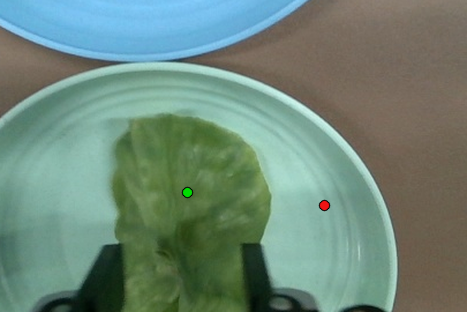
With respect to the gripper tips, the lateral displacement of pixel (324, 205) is 62mm right.
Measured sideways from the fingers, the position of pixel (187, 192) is 1mm right.
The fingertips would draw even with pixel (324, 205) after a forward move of 36mm.
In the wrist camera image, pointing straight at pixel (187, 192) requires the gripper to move up.
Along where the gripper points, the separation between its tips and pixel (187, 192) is 25mm.
